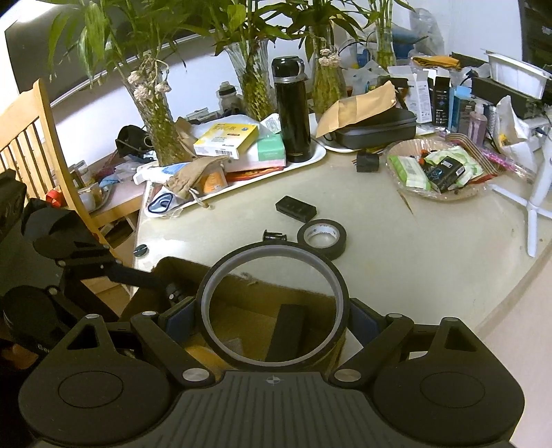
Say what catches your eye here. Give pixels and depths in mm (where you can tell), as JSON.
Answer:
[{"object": "white tray", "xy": [317, 154], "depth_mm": 566}, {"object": "black flask", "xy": [292, 110], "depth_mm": 489}, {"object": "glass dish", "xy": [436, 169]}, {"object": "thin amber tape ring", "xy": [273, 303]}, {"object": "wooden chair", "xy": [31, 138]}]

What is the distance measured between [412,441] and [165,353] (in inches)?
2.57

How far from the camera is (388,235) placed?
1.226 ft

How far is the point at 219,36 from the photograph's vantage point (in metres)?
0.46

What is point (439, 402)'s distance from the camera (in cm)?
4.0

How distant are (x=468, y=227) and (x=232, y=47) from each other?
0.62 meters

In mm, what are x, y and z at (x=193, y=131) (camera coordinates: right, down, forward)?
(-209, -284, 615)

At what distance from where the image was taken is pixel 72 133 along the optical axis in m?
0.84

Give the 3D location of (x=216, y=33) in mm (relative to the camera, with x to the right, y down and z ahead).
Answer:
(-132, -481, 451)

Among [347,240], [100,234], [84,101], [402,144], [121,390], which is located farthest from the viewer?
[84,101]

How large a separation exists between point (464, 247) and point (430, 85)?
1.713 ft

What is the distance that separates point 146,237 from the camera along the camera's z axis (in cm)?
47.4

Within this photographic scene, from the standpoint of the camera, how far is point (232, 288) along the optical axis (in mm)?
289

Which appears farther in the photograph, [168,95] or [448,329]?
[168,95]

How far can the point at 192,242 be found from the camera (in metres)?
0.44

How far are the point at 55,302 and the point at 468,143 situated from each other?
728 millimetres

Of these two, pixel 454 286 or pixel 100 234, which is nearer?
pixel 454 286

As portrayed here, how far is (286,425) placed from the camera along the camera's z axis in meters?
0.04
